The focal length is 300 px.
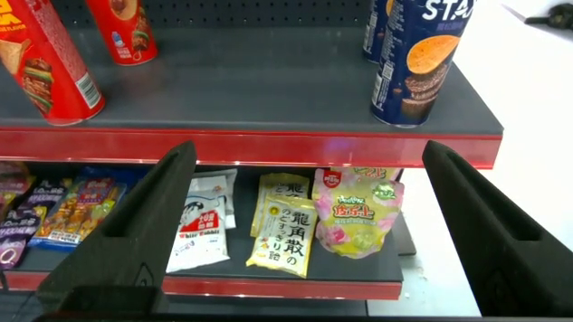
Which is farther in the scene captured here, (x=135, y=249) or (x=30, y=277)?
(x=30, y=277)

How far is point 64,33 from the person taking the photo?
0.976 feet

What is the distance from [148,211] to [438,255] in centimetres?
145.5

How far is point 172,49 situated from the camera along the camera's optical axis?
1.579 ft

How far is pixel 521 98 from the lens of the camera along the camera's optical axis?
212.9 cm

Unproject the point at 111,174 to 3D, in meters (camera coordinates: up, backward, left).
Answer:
(-0.036, -0.809, 0.479)

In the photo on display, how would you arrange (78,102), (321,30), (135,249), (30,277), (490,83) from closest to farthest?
(135,249) < (78,102) < (321,30) < (30,277) < (490,83)

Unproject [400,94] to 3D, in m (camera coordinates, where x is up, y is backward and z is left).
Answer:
(0.067, -0.299, -0.114)

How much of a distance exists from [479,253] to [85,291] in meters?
0.105

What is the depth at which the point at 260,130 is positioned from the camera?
1.065ft

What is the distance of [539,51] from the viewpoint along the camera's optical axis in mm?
2604

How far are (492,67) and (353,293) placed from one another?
2.566 metres

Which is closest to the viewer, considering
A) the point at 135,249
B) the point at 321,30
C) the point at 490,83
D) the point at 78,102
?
the point at 135,249

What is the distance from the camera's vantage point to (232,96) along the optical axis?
0.376m

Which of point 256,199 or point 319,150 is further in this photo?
point 256,199

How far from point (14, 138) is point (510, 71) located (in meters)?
3.016

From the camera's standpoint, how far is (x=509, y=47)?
2654mm

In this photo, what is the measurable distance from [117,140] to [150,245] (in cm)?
29.6

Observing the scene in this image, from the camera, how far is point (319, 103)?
1.178ft

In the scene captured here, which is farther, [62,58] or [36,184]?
[36,184]

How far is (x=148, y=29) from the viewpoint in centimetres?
43.7

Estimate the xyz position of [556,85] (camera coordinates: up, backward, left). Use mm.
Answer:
(571, -2238, -2029)

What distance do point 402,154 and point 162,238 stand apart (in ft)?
0.960
